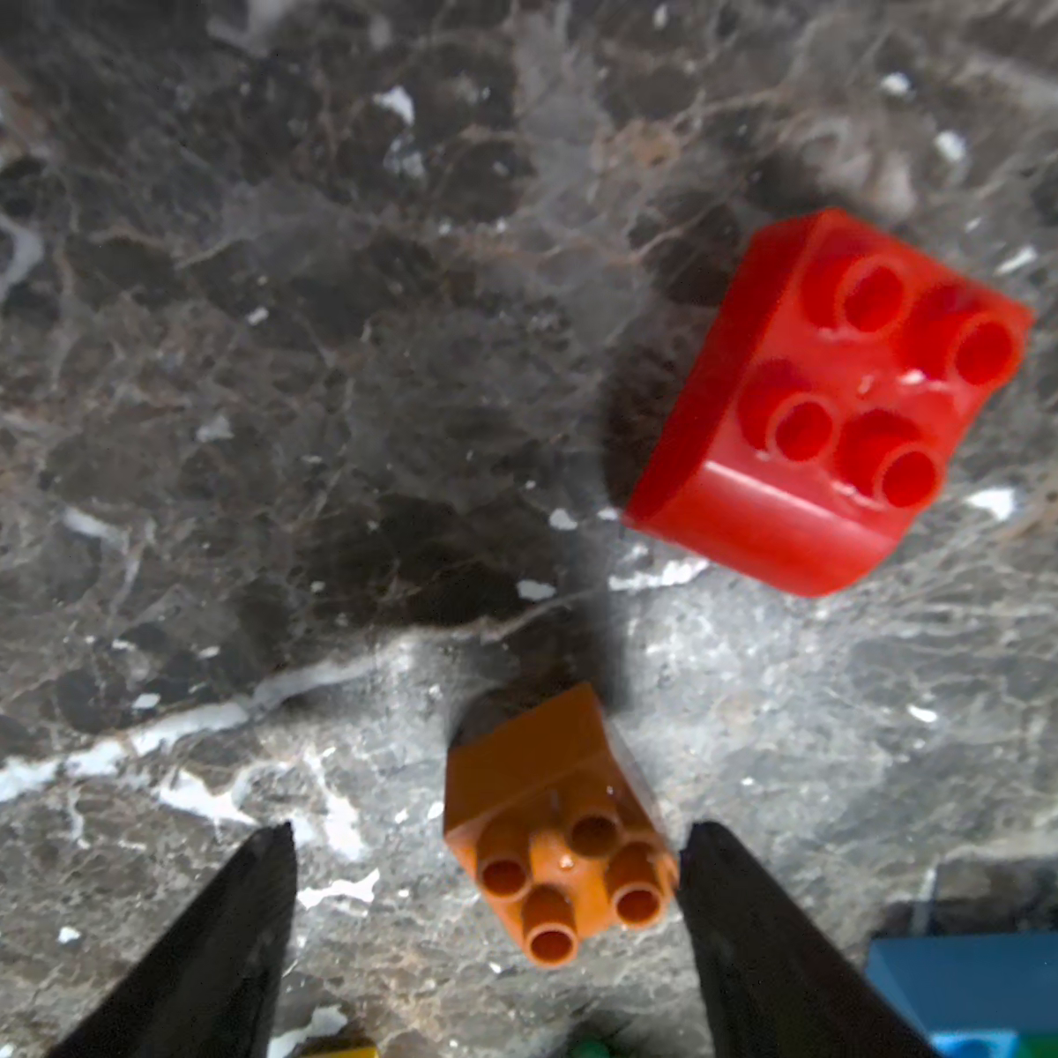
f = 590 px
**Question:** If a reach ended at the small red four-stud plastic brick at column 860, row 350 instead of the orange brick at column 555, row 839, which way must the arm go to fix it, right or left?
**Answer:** left

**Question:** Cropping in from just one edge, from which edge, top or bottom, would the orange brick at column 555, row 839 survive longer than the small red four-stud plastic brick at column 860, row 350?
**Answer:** top

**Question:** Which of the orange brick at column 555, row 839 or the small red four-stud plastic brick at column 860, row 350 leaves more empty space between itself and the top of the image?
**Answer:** the orange brick

